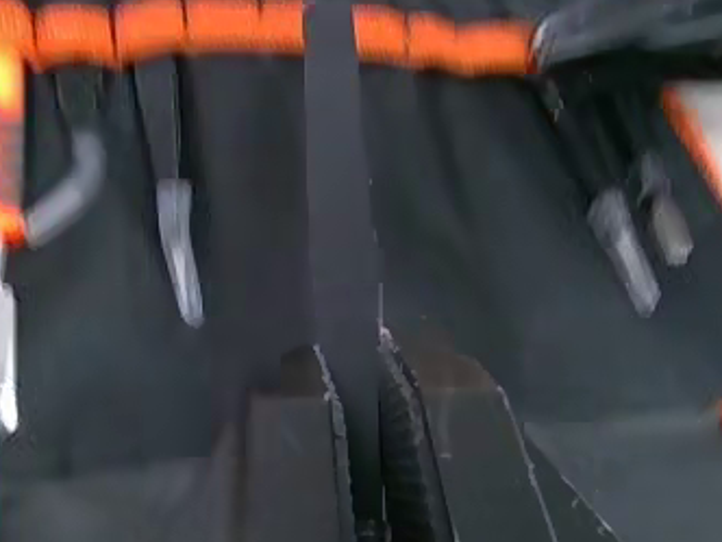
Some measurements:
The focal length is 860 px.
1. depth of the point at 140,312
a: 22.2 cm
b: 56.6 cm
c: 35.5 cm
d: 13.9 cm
d
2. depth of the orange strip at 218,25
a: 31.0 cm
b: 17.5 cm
b
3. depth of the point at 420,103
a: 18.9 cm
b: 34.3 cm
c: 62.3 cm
a
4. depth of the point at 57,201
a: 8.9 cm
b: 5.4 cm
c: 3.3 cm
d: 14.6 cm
d
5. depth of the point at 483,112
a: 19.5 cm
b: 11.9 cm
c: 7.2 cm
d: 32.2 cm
a
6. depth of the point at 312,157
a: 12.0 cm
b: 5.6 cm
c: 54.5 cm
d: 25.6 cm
a
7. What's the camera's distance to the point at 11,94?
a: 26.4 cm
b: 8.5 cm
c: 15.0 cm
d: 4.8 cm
c
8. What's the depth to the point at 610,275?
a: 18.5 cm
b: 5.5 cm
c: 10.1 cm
a
